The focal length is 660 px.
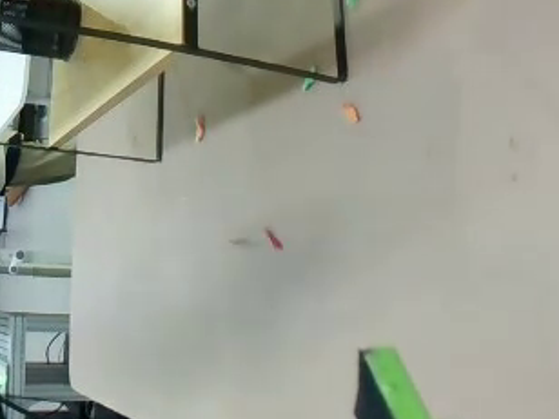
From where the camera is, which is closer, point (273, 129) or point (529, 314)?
point (529, 314)

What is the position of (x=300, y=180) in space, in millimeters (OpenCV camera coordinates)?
(20, -27, 615)

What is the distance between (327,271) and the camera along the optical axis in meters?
0.57

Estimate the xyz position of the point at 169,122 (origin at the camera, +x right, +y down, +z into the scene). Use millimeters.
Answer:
(-148, -119, 872)

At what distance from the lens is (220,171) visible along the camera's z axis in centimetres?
74.7

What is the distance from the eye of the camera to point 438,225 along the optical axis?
47.0 cm

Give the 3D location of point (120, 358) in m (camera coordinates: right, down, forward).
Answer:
(-0.238, 0.230, 0.958)

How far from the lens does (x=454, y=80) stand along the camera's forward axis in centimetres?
46.3

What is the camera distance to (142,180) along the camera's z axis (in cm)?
93.9

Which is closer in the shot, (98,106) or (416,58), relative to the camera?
(416,58)

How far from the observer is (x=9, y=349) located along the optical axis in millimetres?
2239

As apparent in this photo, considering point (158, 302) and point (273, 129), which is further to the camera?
point (158, 302)

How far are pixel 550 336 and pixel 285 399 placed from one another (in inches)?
11.61

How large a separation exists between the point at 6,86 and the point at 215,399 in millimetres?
1806

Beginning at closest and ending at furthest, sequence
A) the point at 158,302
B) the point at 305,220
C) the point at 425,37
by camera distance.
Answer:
the point at 425,37 → the point at 305,220 → the point at 158,302

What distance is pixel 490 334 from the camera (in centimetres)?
42.0

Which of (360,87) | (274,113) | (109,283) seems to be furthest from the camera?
(109,283)

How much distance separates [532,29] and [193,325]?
52.9 centimetres

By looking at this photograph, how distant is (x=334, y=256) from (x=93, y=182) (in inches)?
27.09

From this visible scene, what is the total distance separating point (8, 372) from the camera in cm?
219.6

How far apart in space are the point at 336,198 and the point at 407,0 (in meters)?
0.18

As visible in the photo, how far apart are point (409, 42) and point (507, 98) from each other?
11.2 centimetres

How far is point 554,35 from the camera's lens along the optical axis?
1.277 feet
